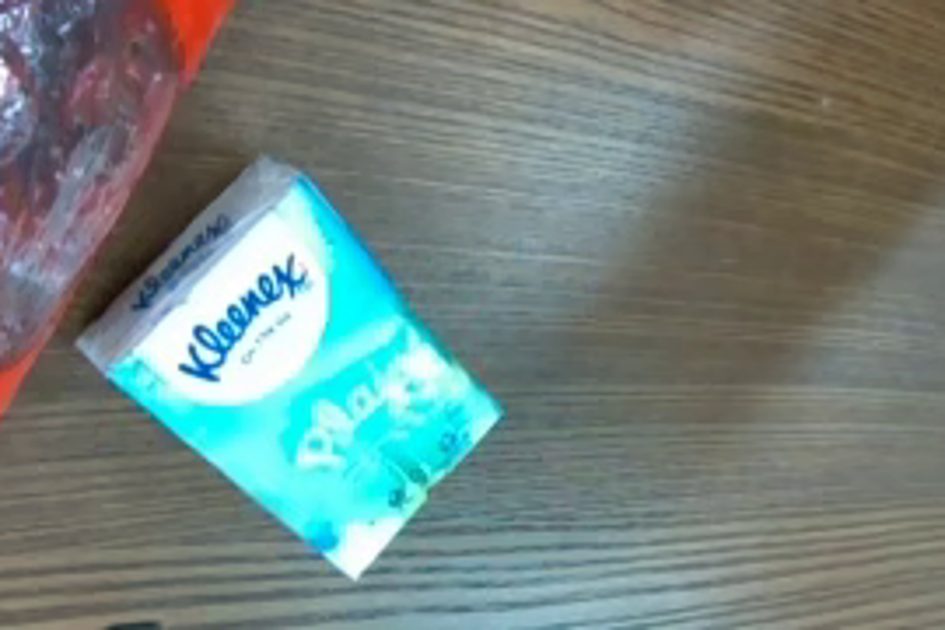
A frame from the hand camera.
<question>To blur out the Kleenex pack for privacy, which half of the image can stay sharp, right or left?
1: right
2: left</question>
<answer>1</answer>
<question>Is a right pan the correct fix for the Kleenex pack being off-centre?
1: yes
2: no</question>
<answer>2</answer>
